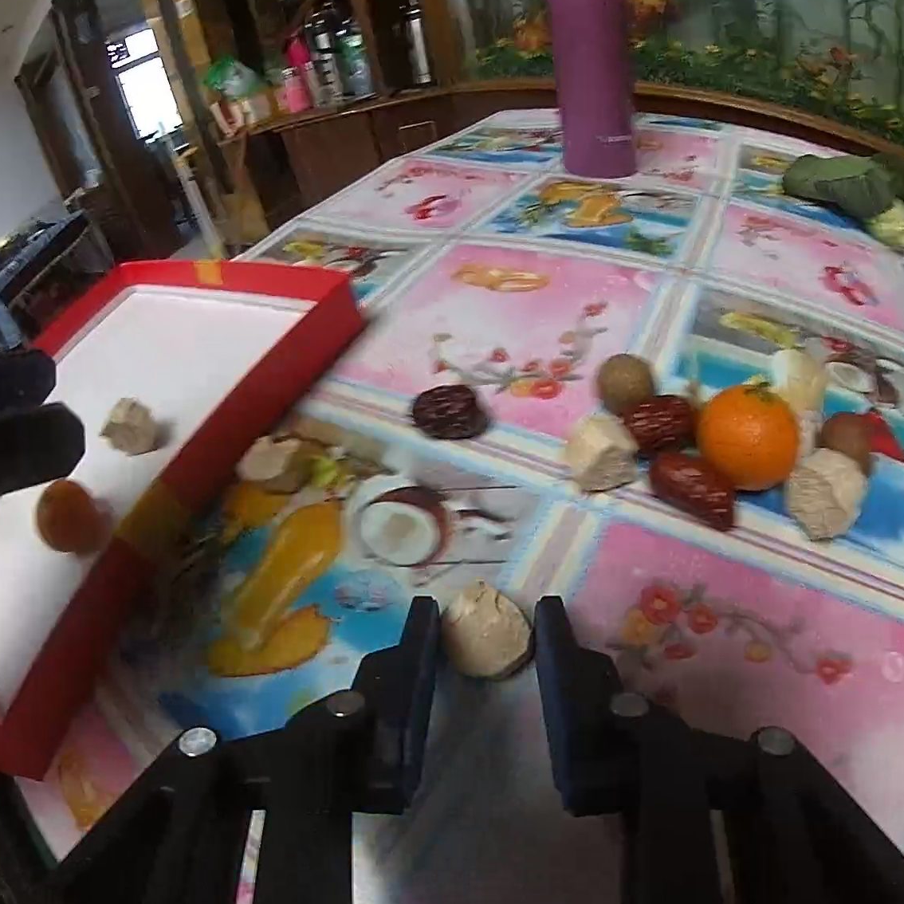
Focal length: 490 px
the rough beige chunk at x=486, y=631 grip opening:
0.024 m
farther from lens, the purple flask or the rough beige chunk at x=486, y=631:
The purple flask
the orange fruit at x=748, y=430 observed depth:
0.129 m
